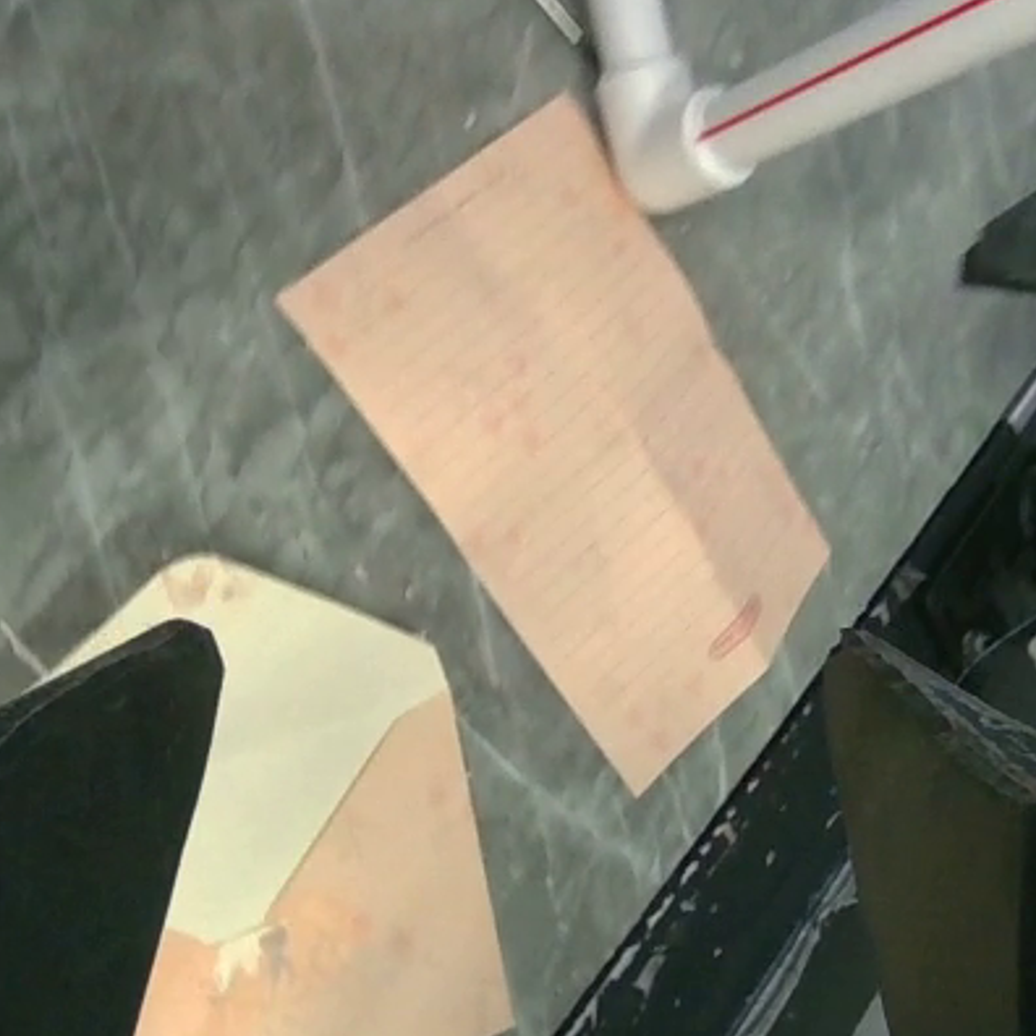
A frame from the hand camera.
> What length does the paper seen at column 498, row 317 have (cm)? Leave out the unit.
22
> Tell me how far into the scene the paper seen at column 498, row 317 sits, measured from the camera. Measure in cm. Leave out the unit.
37
